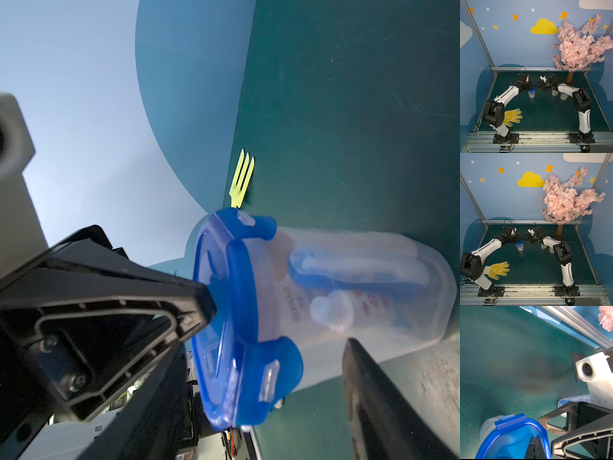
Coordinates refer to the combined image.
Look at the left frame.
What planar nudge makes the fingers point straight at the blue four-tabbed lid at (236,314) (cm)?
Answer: left by 0.9 cm; up by 0.8 cm
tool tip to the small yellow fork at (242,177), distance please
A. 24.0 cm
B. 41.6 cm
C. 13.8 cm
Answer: B
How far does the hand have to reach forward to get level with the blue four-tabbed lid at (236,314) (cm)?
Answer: 1.1 cm
